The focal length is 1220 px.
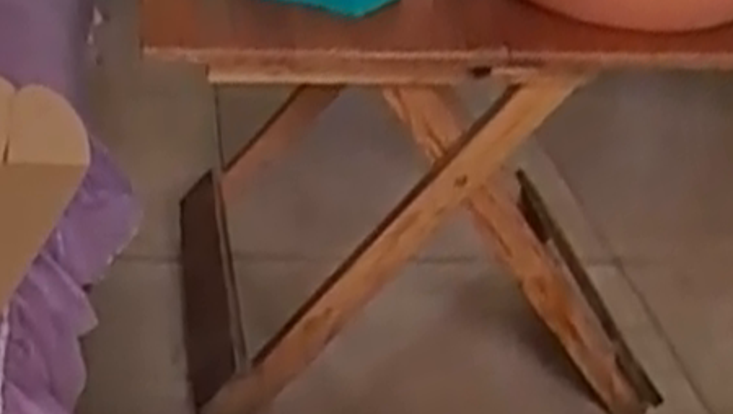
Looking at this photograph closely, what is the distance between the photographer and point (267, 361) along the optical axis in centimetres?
133.3

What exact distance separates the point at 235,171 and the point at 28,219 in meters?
0.669

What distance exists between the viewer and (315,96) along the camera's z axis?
62.74 inches

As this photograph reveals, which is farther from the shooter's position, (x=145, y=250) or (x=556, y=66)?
(x=145, y=250)

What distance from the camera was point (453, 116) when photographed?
1.204m

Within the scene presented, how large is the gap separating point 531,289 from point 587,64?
0.284 meters

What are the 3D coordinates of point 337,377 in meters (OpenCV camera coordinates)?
(-0.037, 0.216, 1.562)

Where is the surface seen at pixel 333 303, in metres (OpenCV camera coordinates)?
(-0.036, 0.104, 1.321)

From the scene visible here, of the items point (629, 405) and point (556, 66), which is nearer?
point (556, 66)

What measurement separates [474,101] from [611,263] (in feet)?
2.112

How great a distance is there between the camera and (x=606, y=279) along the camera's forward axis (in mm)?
1729

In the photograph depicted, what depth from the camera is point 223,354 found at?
1.432m

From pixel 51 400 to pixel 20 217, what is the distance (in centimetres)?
27.5

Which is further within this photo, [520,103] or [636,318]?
[636,318]

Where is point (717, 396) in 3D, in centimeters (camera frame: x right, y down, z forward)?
(46.1, 24.9, 164.1)

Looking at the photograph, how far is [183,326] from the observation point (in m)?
1.501

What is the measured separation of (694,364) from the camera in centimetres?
166.2

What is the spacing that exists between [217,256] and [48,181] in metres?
0.468

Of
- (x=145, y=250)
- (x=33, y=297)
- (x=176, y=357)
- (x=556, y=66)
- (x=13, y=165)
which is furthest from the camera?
(x=145, y=250)

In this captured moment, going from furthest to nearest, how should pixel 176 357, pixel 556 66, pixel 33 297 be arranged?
1. pixel 176 357
2. pixel 556 66
3. pixel 33 297

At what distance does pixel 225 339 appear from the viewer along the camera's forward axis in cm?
143.1

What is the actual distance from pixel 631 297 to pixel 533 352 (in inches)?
10.70

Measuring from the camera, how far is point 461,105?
1.181 metres
